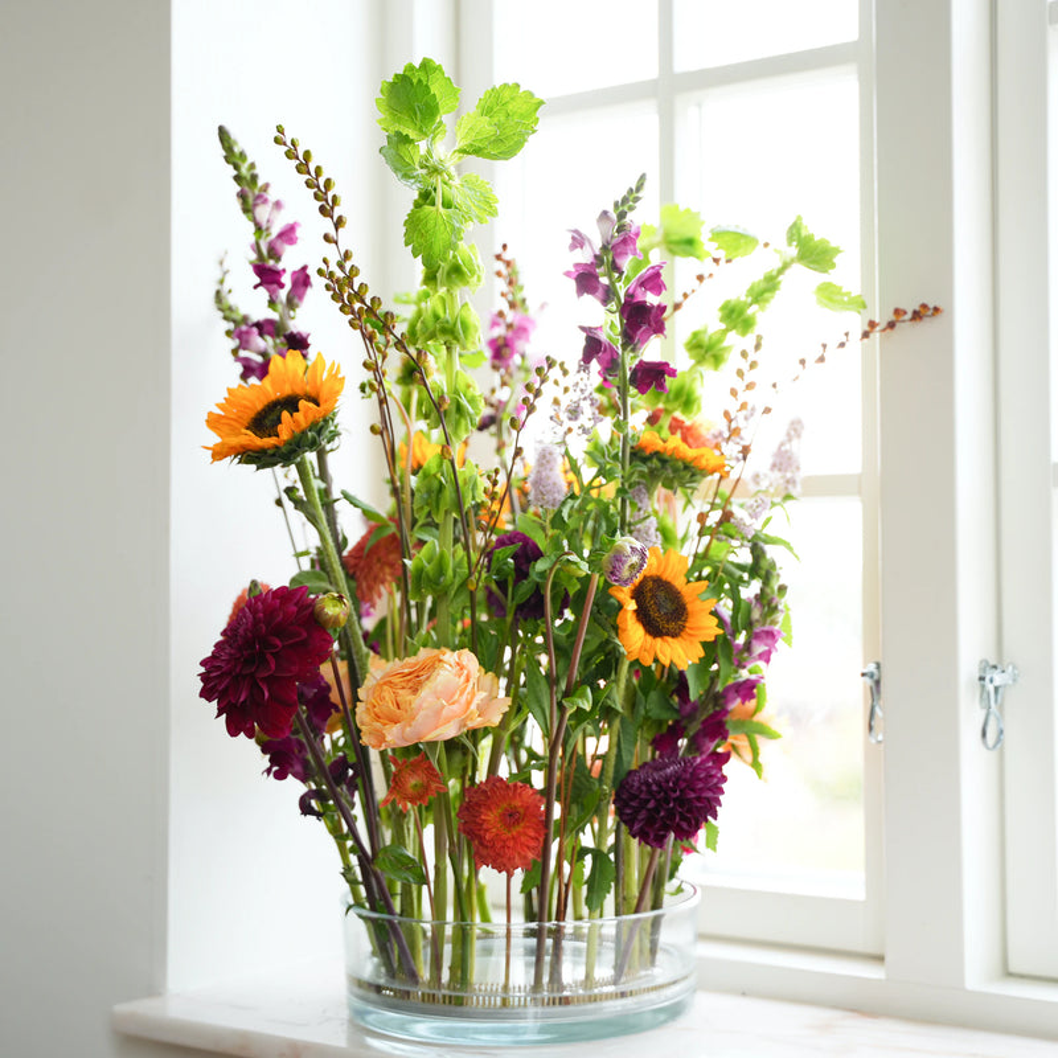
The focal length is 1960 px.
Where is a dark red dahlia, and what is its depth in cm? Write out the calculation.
Pixel: (265, 663)
Edges: (230, 734), (302, 587)
Size in the image = √((302 − 230)² + (734 − 587)²) = 164 px
Real size ≈ 9.0 cm
Depth = focal length × real size / size in the image = 1960 × 9.0 / 164 = 107.6 cm
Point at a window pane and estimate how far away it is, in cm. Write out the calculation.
Pixel: (765, 203)
Edges: (761, 83), (816, 472)
Size in the image = √((816 − 761)² + (472 − 83)²) = 393 px
Real size ≈ 27.4 cm
Depth = focal length × real size / size in the image = 1960 × 27.4 / 393 = 136.7 cm
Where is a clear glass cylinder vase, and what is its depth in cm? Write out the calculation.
Pixel: (520, 976)
Edges: (348, 981), (694, 968)
Size in the image = √((694 − 348)² + (981 − 968)²) = 346 px
Real size ≈ 20.4 cm
Depth = focal length × real size / size in the image = 1960 × 20.4 / 346 = 115.6 cm
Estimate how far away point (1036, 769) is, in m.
1.24
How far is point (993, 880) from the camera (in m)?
1.25
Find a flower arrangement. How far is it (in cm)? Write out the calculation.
Pixel: (505, 556)
Edges: (499, 86), (538, 979)
Size in the image = √((538 − 499)² + (979 − 86)²) = 894 px
Real size ≈ 53.0 cm
Depth = focal length × real size / size in the image = 1960 × 53.0 / 894 = 116.2 cm
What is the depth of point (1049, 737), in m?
1.24
